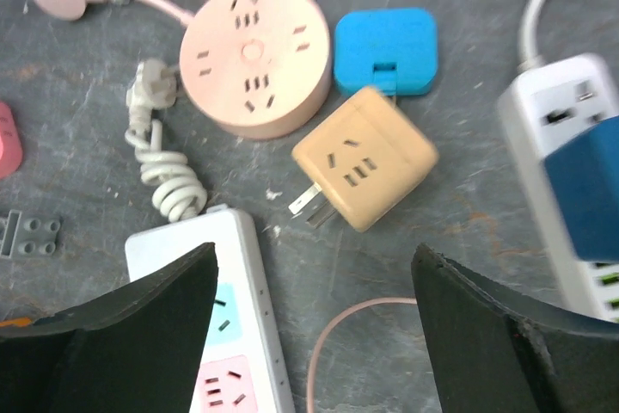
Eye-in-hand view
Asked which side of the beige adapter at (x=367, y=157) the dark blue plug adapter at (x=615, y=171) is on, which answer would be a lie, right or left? left
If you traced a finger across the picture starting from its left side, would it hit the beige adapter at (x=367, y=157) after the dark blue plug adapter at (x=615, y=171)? no
